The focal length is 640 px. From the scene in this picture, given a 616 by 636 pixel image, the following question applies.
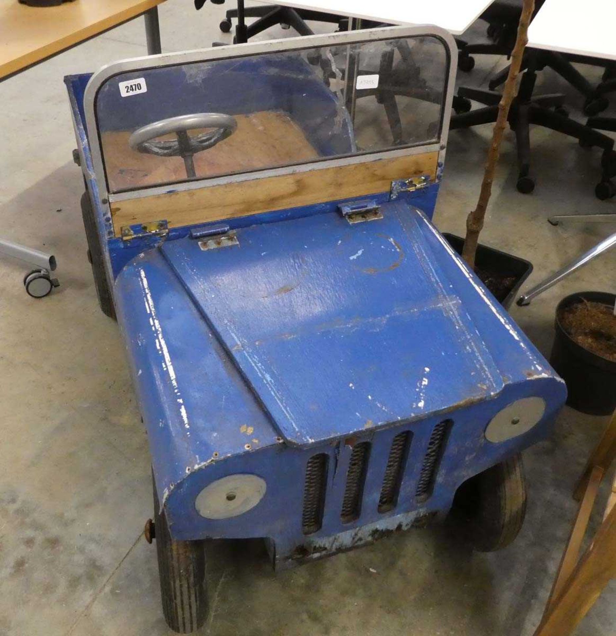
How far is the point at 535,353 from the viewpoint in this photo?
153cm

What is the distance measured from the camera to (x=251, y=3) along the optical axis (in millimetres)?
5219

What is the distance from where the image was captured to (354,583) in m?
1.80

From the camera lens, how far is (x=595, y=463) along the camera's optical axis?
1.94 metres

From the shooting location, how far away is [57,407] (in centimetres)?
223

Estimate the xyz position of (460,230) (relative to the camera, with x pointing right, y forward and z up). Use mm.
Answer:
(736, 3066, 422)

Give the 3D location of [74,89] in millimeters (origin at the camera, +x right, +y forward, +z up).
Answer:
(-783, 2137, 766)

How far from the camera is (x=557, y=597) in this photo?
1505 mm

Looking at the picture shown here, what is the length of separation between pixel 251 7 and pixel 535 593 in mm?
4354

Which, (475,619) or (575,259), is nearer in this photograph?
(475,619)

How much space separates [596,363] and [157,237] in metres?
1.46

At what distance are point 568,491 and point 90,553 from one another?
149cm

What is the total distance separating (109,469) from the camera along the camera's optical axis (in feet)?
6.73

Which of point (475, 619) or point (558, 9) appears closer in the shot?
point (475, 619)

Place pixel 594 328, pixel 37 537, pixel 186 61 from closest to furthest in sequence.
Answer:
pixel 186 61, pixel 37 537, pixel 594 328

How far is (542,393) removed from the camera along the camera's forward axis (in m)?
1.49

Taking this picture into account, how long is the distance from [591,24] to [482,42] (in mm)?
1487

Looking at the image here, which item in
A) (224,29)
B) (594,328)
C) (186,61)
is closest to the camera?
(186,61)

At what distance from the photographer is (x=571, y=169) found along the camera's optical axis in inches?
140

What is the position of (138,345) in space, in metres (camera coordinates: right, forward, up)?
(-0.41, 1.55, -0.07)

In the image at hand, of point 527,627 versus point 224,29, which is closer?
point 527,627

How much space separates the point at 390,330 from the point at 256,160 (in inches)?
31.8

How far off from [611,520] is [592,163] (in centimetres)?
285
